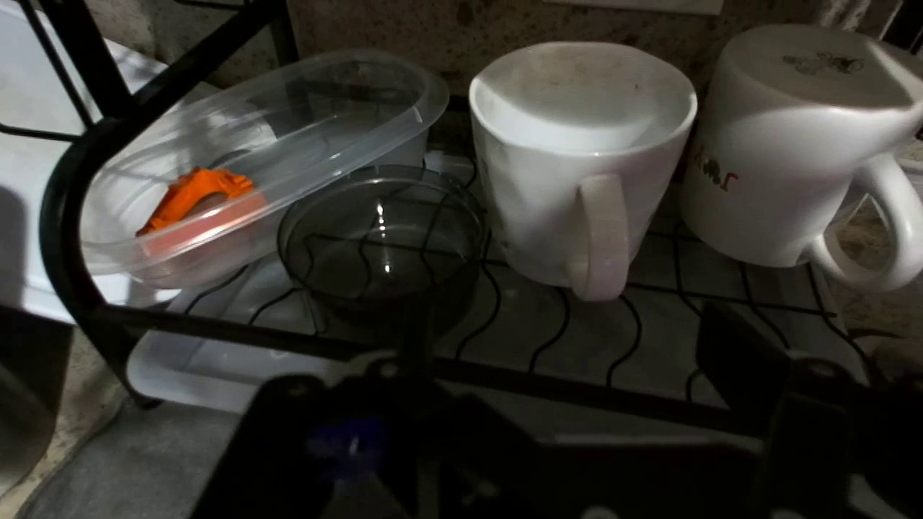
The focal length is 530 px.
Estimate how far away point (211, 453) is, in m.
0.280
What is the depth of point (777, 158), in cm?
25.7
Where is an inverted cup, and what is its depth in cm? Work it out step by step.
Location: (792, 158)
Edges: (792, 267), (850, 32)
Size in the image = sqrt((850 - 792)^2 + (267 - 32)^2) = 242 px
Physical size: about 12.7 cm
Distance from the camera = focal length * physical size / size in the image = 530 * 12.7 / 242 = 27.8 cm
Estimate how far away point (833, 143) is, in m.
0.242
